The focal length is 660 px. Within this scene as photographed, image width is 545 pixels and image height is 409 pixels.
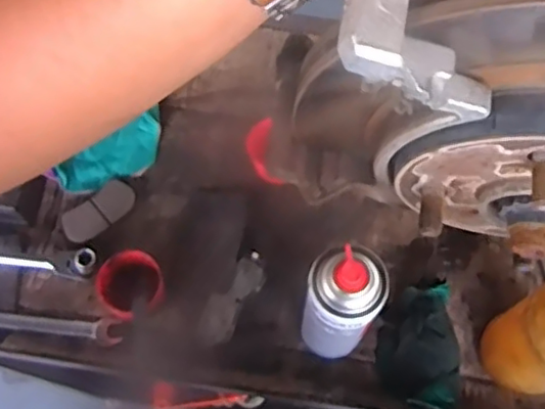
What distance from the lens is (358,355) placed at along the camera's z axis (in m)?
0.71

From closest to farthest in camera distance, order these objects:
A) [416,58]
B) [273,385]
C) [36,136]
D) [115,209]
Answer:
[416,58] < [36,136] < [273,385] < [115,209]

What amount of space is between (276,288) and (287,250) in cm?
4.6

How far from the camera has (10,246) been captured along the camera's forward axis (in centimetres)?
74.6

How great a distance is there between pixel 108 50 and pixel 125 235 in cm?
55.1

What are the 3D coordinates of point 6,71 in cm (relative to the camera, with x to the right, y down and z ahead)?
(-10.0, -5.0, 24.5)

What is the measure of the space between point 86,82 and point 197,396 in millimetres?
1167

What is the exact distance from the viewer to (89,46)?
240mm

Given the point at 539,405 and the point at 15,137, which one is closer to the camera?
the point at 15,137

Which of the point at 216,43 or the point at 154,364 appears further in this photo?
the point at 154,364

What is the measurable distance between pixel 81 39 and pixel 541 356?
0.48 m

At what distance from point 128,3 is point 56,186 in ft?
1.95

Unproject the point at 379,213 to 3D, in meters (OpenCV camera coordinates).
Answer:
(0.125, 0.009, 0.767)

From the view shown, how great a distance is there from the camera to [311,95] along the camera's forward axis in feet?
1.05

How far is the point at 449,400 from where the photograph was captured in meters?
0.68

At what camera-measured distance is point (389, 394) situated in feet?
2.25

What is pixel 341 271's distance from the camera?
0.52 m

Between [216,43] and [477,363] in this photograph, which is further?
[477,363]

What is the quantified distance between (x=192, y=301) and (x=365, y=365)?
19.5 centimetres

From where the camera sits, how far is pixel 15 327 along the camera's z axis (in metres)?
0.71

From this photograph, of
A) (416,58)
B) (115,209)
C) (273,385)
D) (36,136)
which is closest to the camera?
(416,58)

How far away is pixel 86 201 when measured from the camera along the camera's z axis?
762mm

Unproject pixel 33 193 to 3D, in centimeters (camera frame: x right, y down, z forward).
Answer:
(-28.2, -1.4, 78.1)
